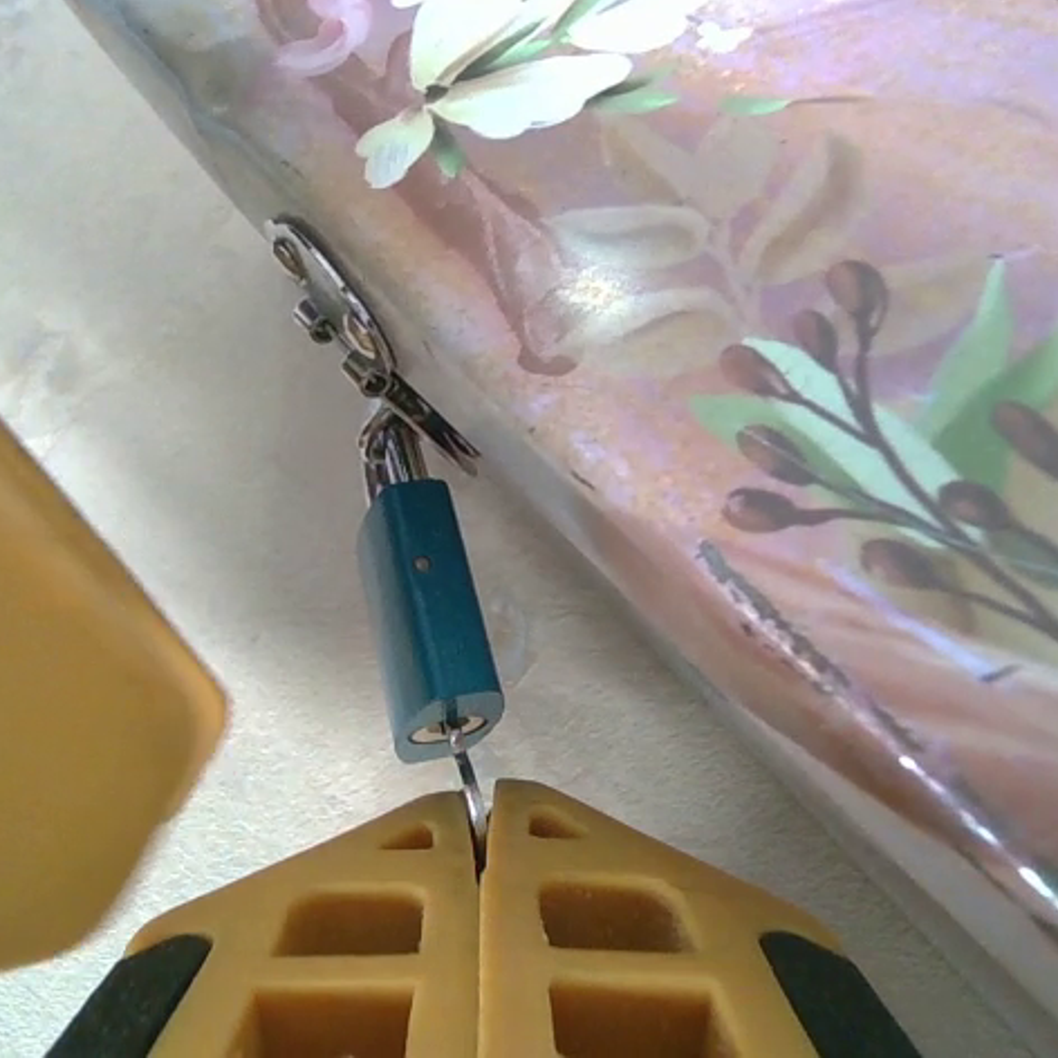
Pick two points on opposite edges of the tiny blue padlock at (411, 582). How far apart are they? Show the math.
Physical size ≈ 1.3 cm
Edge pixels: (366, 592), (470, 571)
Size in the image = √((470 - 366)² + (592 - 571)²) = 106 px
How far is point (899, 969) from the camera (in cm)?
10.8
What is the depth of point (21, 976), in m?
0.151
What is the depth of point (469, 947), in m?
0.063
